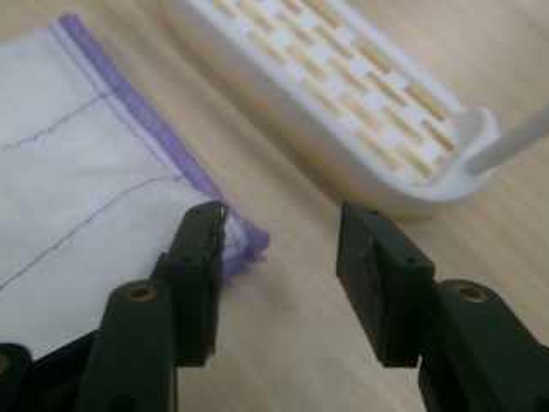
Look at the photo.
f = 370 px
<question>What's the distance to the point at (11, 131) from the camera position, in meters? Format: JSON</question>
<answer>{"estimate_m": 0.137}</answer>
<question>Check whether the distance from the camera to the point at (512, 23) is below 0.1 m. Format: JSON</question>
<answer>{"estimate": false}</answer>
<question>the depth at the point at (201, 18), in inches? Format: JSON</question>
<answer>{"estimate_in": 5.8}</answer>
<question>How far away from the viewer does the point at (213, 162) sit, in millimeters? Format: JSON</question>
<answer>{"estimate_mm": 151}</answer>
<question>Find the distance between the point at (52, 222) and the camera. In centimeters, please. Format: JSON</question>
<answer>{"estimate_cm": 12.9}</answer>
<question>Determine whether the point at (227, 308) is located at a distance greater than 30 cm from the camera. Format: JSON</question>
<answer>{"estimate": false}</answer>
